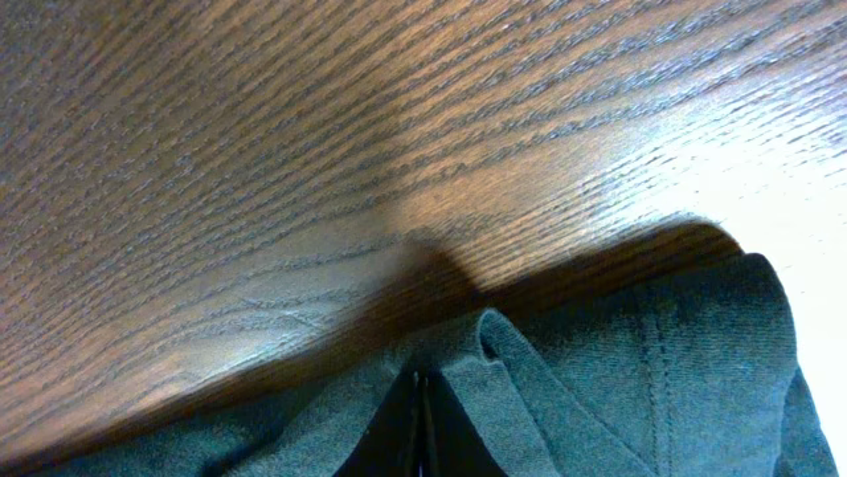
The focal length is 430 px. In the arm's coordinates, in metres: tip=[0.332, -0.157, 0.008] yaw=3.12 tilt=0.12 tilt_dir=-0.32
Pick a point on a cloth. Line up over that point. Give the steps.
Cloth: at (642, 383)
Where the gripper would land: (422, 373)
Error right in the picture ≈ 0.048 m
Error up in the picture ≈ 0.005 m (as if seen from straight overhead; perspective puts the point's pixel below the landing spot)
Picture right, in the arm's axes = (cos(yaw), sin(yaw)) = (cos(3.12), sin(3.12)) = (-1.000, 0.022)
Picture up, in the arm's axes = (-sin(yaw), cos(yaw)) = (-0.022, -1.000)
Move = error right * picture right + error up * picture up = 0.048 * (-1.000, 0.022) + 0.005 * (-0.022, -1.000) = (-0.048, -0.004) m
New position = tip + move = (0.332, -0.157) + (-0.048, -0.004) = (0.284, -0.161) m
Length of the move = sqrt((-0.048)^2 + (-0.004)^2) = 0.048 m
Lined up to begin with (within 0.02 m)? 0.048 >= 0.02, so no
